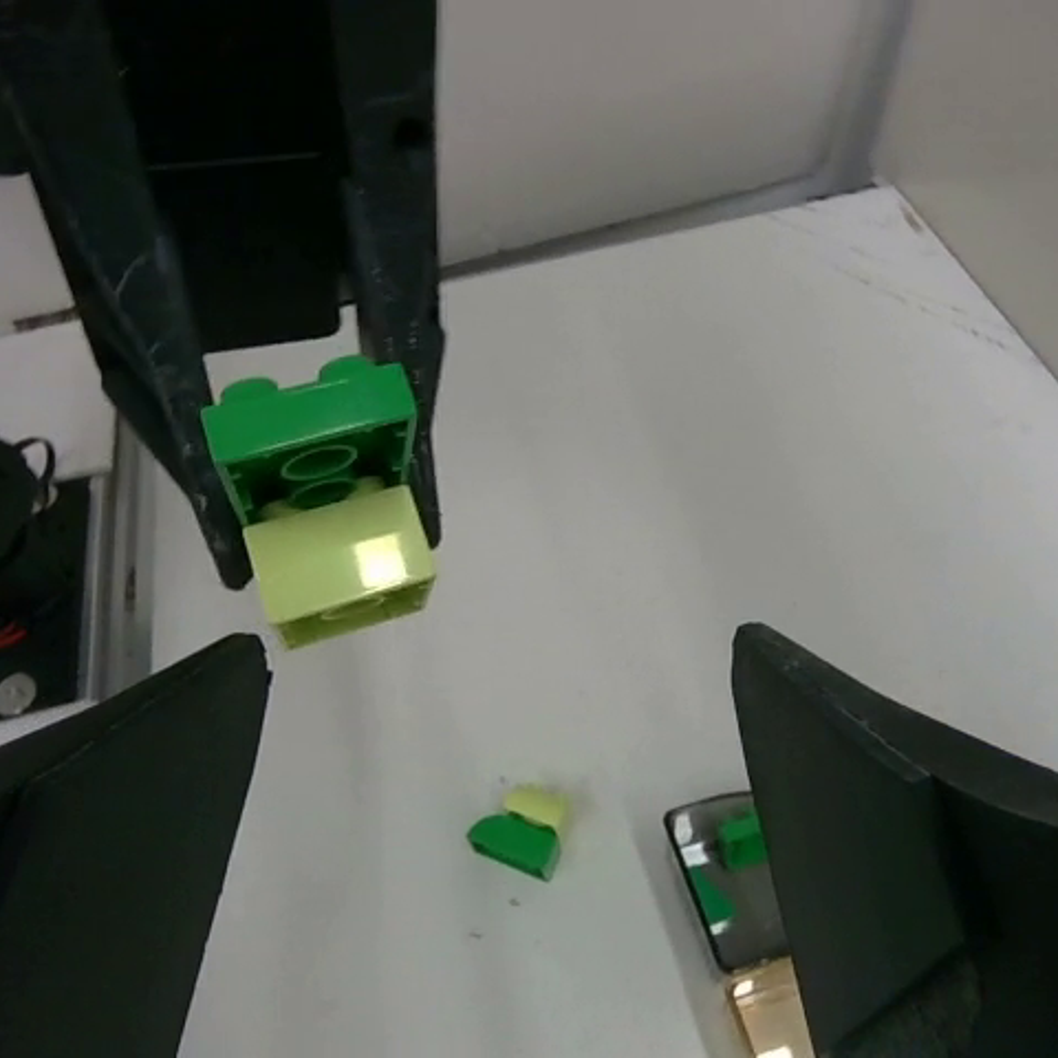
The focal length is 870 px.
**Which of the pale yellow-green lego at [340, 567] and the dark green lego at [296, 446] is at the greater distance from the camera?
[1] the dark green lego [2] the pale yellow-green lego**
[2] the pale yellow-green lego

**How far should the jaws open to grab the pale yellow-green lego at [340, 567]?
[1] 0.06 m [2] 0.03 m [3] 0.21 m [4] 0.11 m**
[2] 0.03 m

